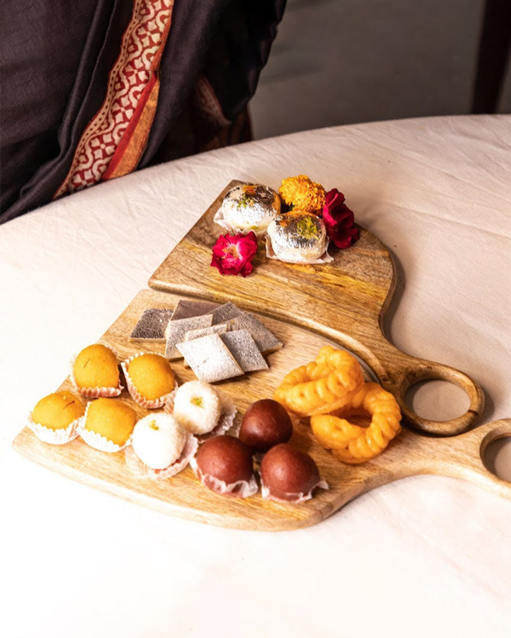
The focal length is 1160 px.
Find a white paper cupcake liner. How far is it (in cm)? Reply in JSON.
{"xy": [222, 421], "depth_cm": 86.5}
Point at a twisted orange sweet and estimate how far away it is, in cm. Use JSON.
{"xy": [321, 383], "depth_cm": 83.6}
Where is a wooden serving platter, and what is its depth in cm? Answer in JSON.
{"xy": [320, 306], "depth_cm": 98.8}
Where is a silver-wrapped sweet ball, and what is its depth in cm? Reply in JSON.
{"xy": [250, 208], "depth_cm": 103.2}
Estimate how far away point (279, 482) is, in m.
0.806
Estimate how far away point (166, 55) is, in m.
1.156
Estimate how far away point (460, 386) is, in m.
0.919
